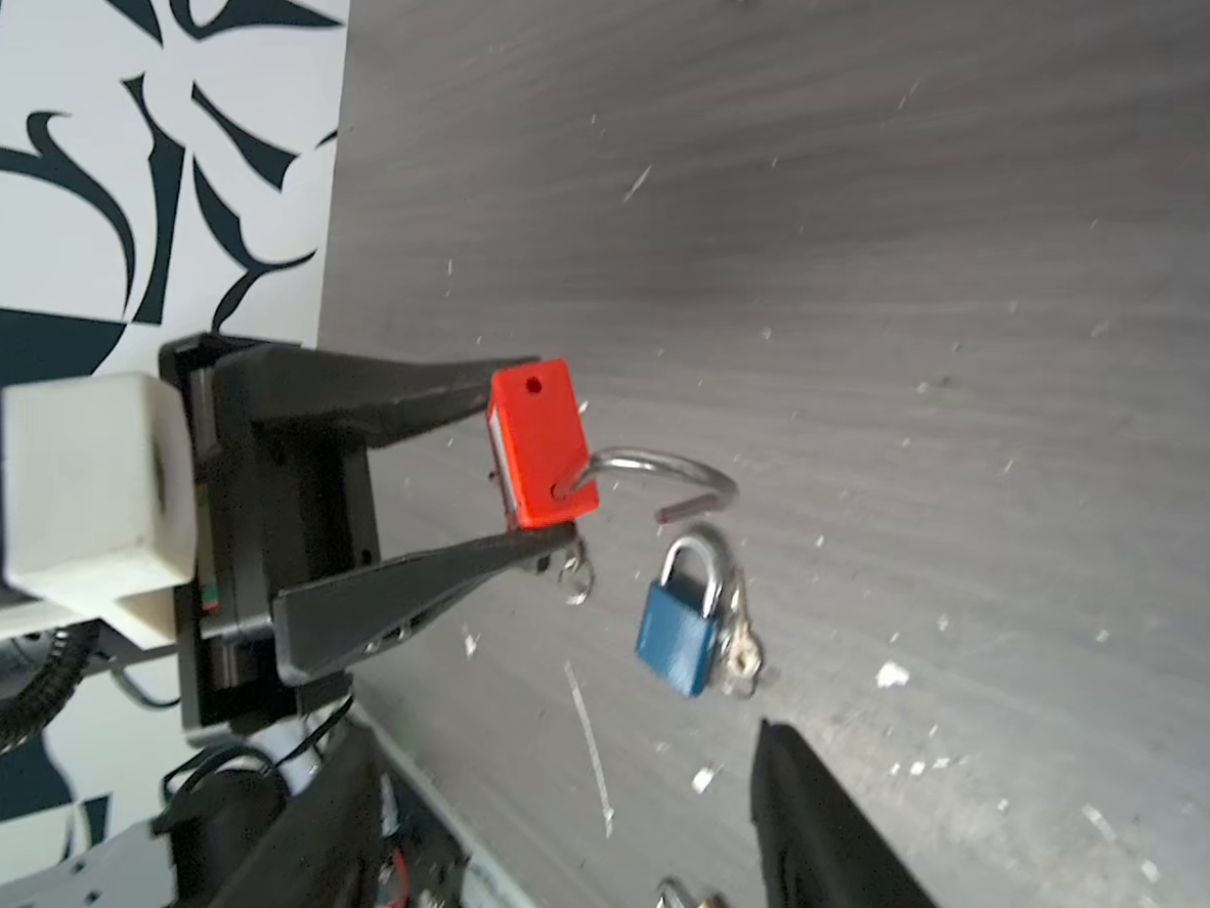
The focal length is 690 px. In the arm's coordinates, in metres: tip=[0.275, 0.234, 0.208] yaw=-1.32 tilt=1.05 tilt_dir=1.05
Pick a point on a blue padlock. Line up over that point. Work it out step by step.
Blue padlock: pixel (681, 627)
Spot straight below the gripper: (1048, 609)
Gap right in the picture ≈ -0.138 m
Gap up in the picture ≈ -0.019 m
Picture right, in the arm's axes = (cos(yaw), sin(yaw)) = (cos(-1.32), sin(-1.32)) = (0.248, -0.969)
Picture up, in the arm's axes = (-sin(yaw), cos(yaw)) = (0.969, 0.248)
Move = gap right · picture right + gap up · picture up = -0.138 · (0.248, -0.969) + (-0.019) · (0.969, 0.248) = (-0.053, 0.129) m
New position = tip + move = (0.275, 0.234) + (-0.053, 0.129) = (0.222, 0.363) m
Distance to move = √((-0.053)² + 0.129²) = 0.139 m
Lined up already (within 0.02 m)? 0.139 ≥ 0.02, so no
